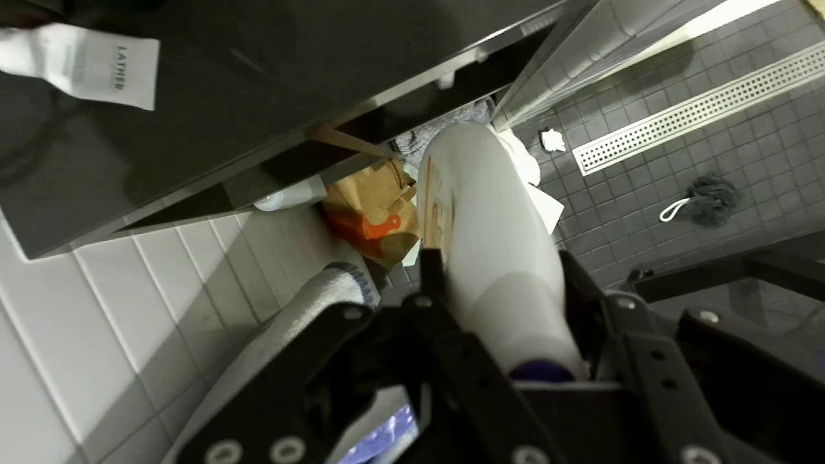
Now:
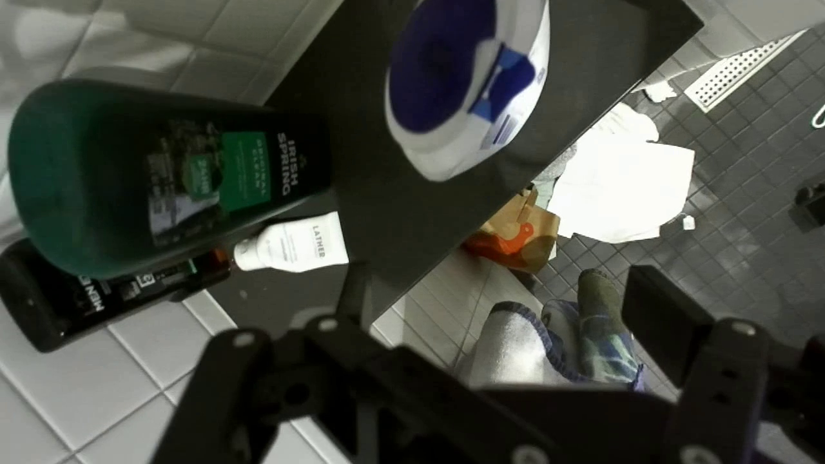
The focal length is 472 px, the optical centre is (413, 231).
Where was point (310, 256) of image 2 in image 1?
[102, 83]
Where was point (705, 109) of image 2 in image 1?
[584, 173]
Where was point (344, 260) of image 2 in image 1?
[143, 105]
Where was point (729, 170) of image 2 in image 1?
[586, 234]
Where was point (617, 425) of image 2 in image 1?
on the gripper
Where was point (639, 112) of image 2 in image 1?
[530, 154]
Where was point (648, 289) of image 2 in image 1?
on the gripper
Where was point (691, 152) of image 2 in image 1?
[561, 206]
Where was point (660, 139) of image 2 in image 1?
[540, 185]
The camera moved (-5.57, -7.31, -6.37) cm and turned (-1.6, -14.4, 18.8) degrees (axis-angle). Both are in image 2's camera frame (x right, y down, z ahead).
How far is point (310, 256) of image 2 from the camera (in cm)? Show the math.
Same point in image 1: (102, 83)
Lens distortion: small
Corrected for the turn = (102, 83) rotated by (1.6, 14.4, -18.8) degrees = (220, 166)
Parallax in x = 220 - 310 = -90 px
Pixels from centre = 220 - 413 = -193 px
Depth = (focal length × move right - pixels from centre × move ahead) / parallax = (472 × (-5.57) - (-193) × (-6.37)) / (-90) = (-2629.04 - 1229.41) / (-90) = -3858.45 / (-90) = 42.9 cm
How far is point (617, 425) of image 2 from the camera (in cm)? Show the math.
Same point in image 1: it moves with the camera, so can't triangulate
Depth ≈ 8.6 cm
